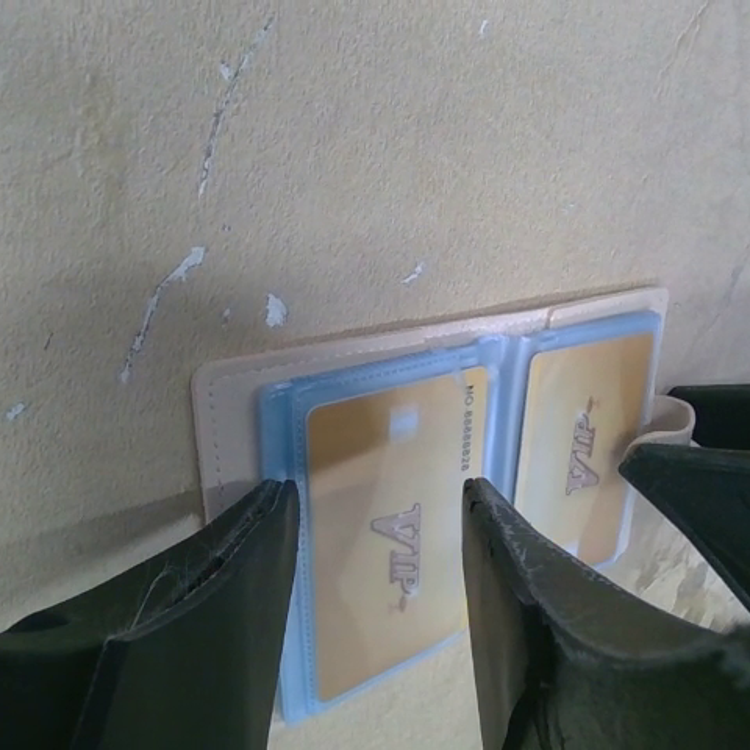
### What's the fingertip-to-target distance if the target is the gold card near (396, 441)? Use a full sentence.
Right now, the gold card near (396, 441) is 2.2 cm from the gripper tips.

